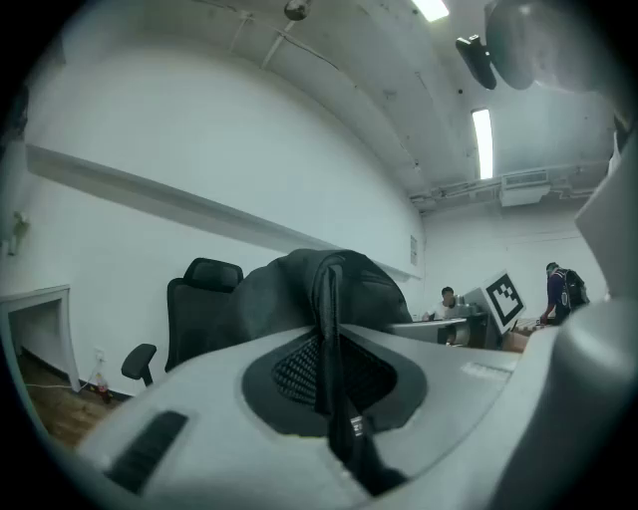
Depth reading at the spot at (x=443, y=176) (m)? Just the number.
2.01
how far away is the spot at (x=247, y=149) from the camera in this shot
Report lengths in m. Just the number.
0.87
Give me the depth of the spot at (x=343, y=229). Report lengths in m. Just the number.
1.39
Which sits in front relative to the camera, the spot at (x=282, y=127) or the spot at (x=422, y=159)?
spot at (x=282, y=127)
